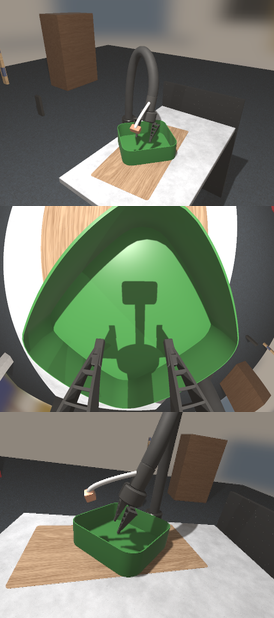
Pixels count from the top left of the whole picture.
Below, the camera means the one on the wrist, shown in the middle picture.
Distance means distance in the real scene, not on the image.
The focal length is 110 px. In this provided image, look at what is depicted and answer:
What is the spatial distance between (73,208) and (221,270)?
21.5 cm

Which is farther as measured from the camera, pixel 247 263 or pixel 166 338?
pixel 247 263

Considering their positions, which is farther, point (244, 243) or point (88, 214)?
point (244, 243)

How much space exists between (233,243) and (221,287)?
0.15m

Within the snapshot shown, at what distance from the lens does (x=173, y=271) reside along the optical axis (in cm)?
15.4

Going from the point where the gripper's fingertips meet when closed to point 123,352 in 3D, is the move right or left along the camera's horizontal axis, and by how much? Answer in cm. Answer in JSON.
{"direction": "left", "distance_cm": 2.3}

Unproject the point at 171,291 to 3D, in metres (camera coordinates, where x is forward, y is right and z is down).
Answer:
(0.166, 0.054, -0.027)

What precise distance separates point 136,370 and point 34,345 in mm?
216

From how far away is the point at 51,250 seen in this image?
0.421 ft

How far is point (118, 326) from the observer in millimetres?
185

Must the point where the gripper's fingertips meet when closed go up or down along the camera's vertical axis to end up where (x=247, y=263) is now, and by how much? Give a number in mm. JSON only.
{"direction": "up", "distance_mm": 522}

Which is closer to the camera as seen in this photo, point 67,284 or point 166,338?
point 67,284

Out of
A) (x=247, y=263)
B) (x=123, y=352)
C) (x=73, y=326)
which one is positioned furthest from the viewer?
(x=247, y=263)

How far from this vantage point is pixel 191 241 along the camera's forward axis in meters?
0.09

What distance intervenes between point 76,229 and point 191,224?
15.3 cm

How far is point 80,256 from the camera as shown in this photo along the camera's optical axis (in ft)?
0.31

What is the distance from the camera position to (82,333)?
188mm

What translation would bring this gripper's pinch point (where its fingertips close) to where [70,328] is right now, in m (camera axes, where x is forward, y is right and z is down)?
(0.059, -0.121, 0.000)

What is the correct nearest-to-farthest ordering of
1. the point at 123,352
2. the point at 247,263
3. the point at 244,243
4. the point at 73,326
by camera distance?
the point at 73,326
the point at 123,352
the point at 244,243
the point at 247,263

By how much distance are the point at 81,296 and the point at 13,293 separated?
8.01 inches

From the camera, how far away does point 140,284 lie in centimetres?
16.0

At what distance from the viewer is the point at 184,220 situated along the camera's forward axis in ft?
0.23

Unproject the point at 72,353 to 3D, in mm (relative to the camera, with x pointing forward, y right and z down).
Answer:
(196, -133, 93)

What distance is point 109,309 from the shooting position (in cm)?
17.2

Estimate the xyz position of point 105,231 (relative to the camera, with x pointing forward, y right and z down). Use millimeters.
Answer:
(84, -29, -71)

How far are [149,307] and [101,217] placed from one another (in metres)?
0.14

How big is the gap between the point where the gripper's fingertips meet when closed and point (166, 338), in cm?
10.0
